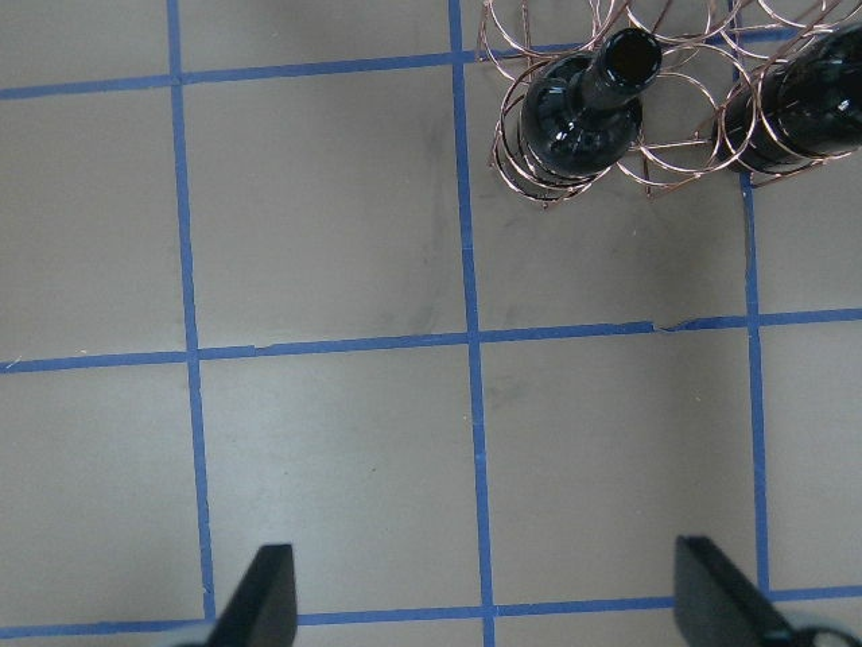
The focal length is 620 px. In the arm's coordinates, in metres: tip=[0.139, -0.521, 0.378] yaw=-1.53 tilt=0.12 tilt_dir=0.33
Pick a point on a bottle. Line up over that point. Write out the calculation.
Bottle: pixel (582, 117)
Spot straight below the gripper: (466, 401)
Error right in the picture ≈ 0.067 m
Error up in the picture ≈ 0.177 m
Picture right, in the arm's axes = (cos(yaw), sin(yaw)) = (cos(-1.53), sin(-1.53)) = (0.041, -0.999)
Picture up, in the arm's axes = (-sin(yaw), cos(yaw)) = (0.999, 0.041)
Move = error right × picture right + error up × picture up = 0.067 × (0.041, -0.999) + 0.177 × (0.999, 0.041) = (0.180, -0.060) m
Goal = tip + move = (0.139, -0.521) + (0.180, -0.060) = (0.319, -0.581) m
Distance to move = √(0.180² + (-0.060)²) = 0.190 m
Lined up already (within 0.02 m)? 0.190 ≥ 0.02, so no
